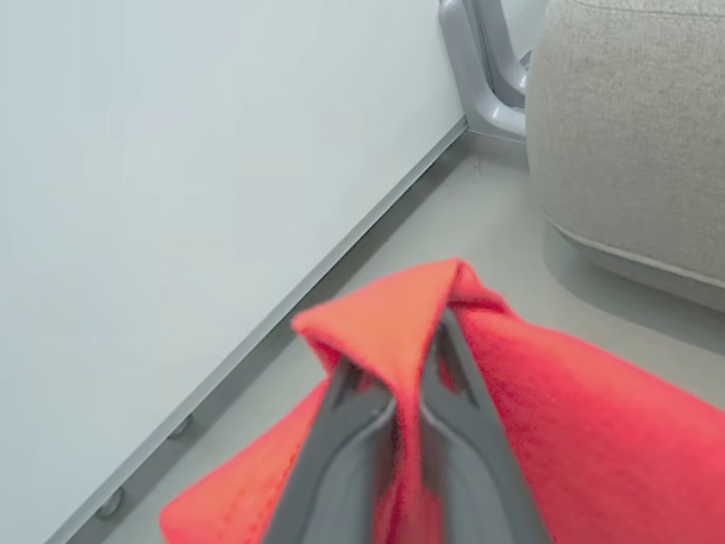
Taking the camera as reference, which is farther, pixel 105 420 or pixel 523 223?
pixel 523 223

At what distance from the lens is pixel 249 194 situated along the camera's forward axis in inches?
23.76

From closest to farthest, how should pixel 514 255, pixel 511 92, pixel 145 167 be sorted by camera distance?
pixel 145 167
pixel 514 255
pixel 511 92

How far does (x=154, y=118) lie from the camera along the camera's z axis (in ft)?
1.667

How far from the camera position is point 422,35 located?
2.278 feet

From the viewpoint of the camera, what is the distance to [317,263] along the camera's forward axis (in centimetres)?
70.1

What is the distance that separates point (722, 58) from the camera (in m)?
0.358

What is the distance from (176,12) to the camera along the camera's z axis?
1.614ft

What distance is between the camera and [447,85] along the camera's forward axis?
29.68 inches

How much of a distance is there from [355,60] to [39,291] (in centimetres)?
39.1

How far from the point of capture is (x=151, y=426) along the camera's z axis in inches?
24.22

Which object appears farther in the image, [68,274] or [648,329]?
[648,329]

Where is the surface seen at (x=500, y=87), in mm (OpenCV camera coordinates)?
(193, -257, 797)

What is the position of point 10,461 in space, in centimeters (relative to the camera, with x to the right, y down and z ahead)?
(-31.6, 17.0, 51.9)

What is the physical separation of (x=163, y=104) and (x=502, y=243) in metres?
0.426

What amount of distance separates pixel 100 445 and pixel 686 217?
0.576 meters

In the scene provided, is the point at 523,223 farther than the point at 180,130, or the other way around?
the point at 523,223

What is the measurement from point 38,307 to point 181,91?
0.223 m

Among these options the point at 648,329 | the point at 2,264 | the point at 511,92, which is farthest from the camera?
the point at 511,92

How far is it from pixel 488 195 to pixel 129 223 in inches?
18.58

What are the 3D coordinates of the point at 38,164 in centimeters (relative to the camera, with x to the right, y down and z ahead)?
(-25.1, -8.4, 45.8)

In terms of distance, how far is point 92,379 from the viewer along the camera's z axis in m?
0.549

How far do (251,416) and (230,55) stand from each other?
1.313ft
